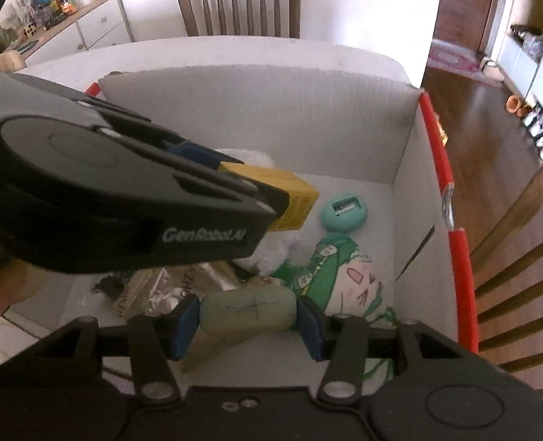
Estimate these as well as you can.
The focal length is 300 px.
The estimated depth of the surface at (118,347) from the camera is 0.080 m.
Subtracting the depth of the surface at (43,44) from that of the surface at (320,18) gives 0.341 m.
Of the surface at (96,2) and the surface at (321,135), the one farther from the camera is the surface at (96,2).
In this image, the depth of the surface at (240,294) is roughly 0.134 m.
The photo places the surface at (398,129) at a depth of 0.224 m.
